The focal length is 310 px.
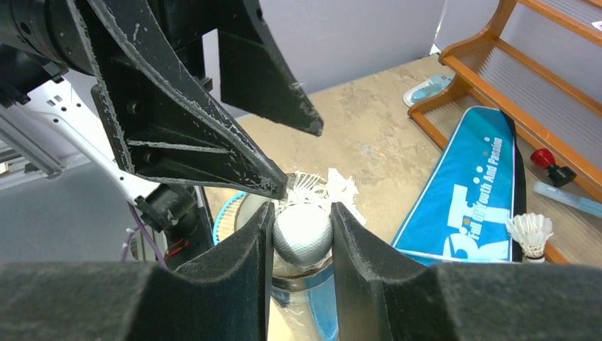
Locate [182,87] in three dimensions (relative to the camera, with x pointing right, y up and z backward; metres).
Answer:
(-0.051, 0.036, -0.127)

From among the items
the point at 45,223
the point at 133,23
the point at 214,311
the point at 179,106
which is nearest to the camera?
the point at 214,311

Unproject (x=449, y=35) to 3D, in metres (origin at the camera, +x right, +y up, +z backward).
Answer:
(0.387, 0.378, -0.828)

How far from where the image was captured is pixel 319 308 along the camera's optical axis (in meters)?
0.174

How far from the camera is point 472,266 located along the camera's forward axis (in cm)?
3.4

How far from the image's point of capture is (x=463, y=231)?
54.9 cm

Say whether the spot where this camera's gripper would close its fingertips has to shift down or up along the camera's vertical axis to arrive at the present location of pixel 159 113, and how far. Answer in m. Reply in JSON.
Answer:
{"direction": "up", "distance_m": 0.044}

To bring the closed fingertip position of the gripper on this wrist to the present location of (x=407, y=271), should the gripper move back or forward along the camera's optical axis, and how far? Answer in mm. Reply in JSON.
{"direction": "back", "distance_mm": 79}

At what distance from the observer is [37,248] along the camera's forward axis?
587 millimetres

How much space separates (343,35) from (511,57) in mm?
367

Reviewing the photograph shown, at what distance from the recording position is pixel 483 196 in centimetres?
57.1

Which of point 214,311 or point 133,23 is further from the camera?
point 133,23

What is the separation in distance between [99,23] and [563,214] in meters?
0.733

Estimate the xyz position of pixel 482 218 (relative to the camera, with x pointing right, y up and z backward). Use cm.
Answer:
(31.8, -7.7, -55.4)

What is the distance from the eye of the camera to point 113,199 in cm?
64.0

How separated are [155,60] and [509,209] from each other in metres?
0.616

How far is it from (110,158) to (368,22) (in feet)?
2.093

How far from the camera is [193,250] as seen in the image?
0.566 metres

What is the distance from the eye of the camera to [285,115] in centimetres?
20.6

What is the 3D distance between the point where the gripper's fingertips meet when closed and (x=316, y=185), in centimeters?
2.8

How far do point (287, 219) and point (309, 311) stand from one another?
0.252ft

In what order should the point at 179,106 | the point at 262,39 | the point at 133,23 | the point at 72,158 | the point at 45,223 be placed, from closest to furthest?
the point at 133,23
the point at 179,106
the point at 262,39
the point at 45,223
the point at 72,158

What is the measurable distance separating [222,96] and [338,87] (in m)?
0.636

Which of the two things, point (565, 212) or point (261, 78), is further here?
point (565, 212)

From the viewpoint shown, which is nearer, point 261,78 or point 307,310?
point 307,310

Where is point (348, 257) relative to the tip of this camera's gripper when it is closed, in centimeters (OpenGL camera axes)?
(1.3, -0.7, 6.4)

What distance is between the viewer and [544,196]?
586mm
